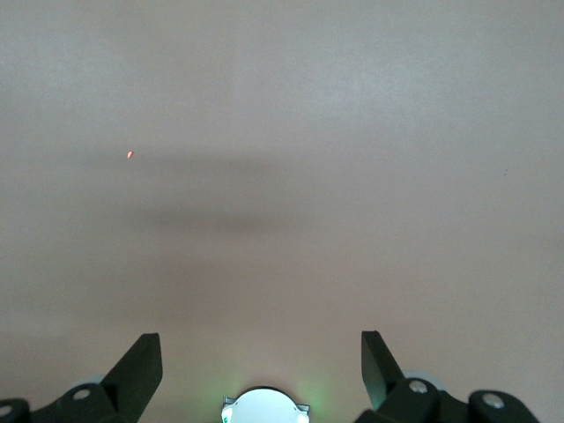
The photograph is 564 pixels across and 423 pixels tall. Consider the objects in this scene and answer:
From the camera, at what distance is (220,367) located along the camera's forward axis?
2.384ft

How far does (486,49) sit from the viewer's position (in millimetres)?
528

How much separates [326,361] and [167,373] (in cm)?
34.6

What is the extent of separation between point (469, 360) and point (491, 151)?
1.383 feet

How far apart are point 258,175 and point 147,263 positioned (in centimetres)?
28.5

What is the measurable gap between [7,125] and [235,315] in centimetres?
54.8

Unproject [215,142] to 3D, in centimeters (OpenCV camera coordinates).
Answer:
(-12.0, -12.3, 59.5)

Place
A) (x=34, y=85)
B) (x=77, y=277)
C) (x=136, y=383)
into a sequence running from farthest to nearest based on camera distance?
1. (x=77, y=277)
2. (x=34, y=85)
3. (x=136, y=383)

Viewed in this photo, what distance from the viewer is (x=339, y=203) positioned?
24.07 inches

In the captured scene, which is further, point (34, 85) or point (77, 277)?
point (77, 277)

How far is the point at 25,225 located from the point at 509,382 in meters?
1.025

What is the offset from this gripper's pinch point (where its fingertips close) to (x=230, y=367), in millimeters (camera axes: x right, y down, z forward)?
(-104, 272, 562)

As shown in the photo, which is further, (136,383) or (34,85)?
(34,85)

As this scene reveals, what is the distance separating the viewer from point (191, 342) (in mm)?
714

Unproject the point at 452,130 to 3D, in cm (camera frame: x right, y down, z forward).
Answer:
(28.1, -13.7, 56.5)

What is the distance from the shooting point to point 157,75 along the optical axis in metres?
0.569

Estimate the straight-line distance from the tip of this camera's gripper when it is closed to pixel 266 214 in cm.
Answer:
46.6

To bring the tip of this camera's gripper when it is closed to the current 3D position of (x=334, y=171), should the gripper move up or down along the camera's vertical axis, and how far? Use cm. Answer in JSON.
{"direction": "up", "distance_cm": 13.2}

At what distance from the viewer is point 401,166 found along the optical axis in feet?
1.927

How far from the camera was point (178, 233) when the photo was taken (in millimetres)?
647

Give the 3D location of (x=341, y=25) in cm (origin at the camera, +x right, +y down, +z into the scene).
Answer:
(9.0, -29.5, 53.2)

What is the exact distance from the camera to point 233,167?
60.6 cm

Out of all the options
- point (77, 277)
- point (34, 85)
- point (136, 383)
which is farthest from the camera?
point (77, 277)

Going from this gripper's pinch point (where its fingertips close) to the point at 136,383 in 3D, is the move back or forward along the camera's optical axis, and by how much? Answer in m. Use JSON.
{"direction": "back", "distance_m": 0.040}

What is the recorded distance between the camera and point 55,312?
715 millimetres

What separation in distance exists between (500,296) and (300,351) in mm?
405

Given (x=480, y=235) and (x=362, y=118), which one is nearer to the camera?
(x=362, y=118)
